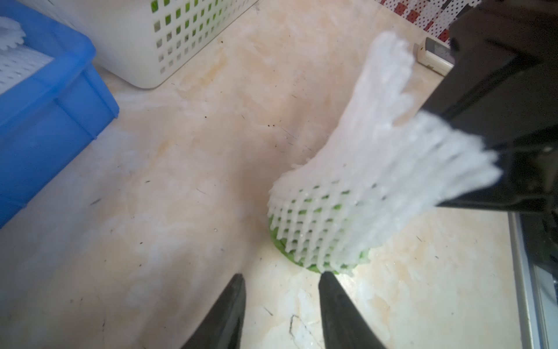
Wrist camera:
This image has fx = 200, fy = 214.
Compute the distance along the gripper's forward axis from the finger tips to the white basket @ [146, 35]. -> Estimated 3.9 in.
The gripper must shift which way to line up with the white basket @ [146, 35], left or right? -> Going by the photo, left.
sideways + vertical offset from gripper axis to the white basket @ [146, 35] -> Go 3.7 in to the left and 4.2 in up.
